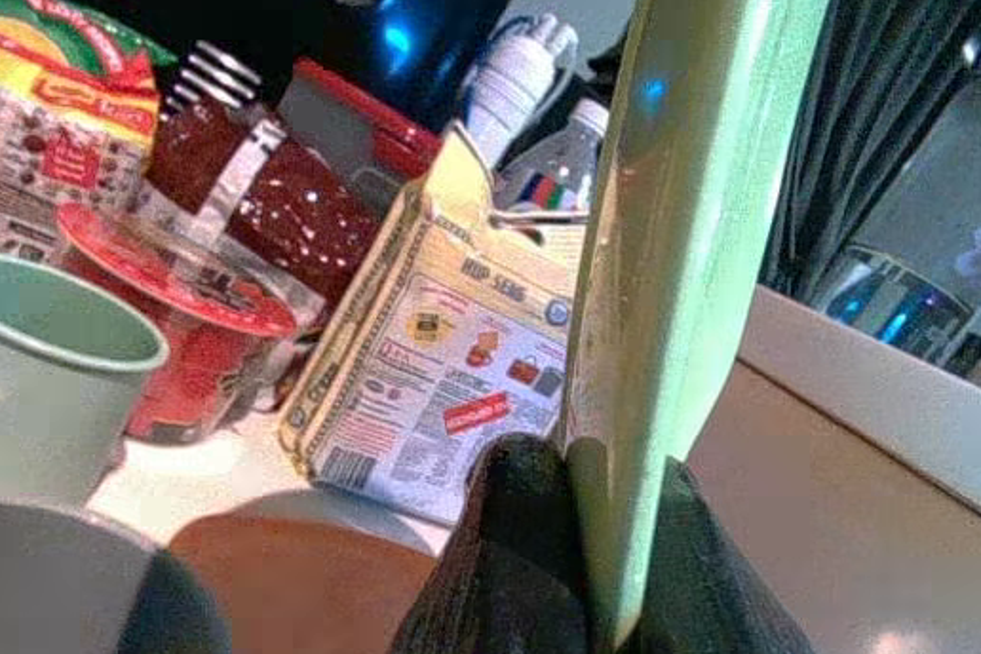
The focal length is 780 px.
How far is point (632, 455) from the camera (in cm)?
6.5
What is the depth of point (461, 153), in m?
0.451
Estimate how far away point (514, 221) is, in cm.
48.7
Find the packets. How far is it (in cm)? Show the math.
Location: (440, 377)
Edges: (372, 498), (518, 229)
Size in the image = sqrt((518 - 372)^2 + (498 - 229)^2) = 306 px
Real size: about 18.5 cm
Depth = focal length * real size / size in the image = 780 * 18.5 / 306 = 47.2 cm
